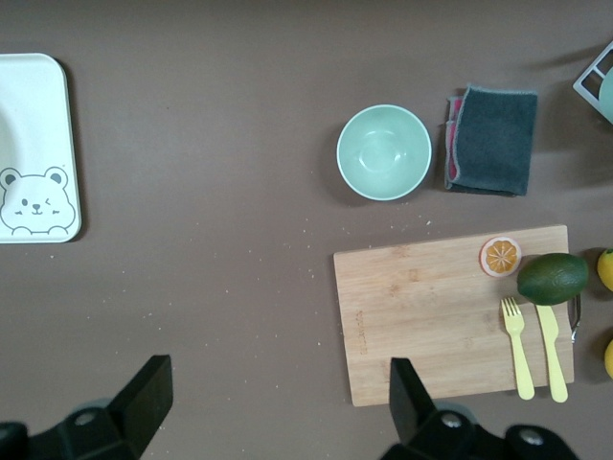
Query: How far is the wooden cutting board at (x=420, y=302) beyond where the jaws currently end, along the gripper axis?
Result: approximately 36.0 centimetres
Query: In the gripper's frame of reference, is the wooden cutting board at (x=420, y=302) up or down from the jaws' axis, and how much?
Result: down 8.4 centimetres
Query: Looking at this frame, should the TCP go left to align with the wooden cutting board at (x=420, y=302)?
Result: no
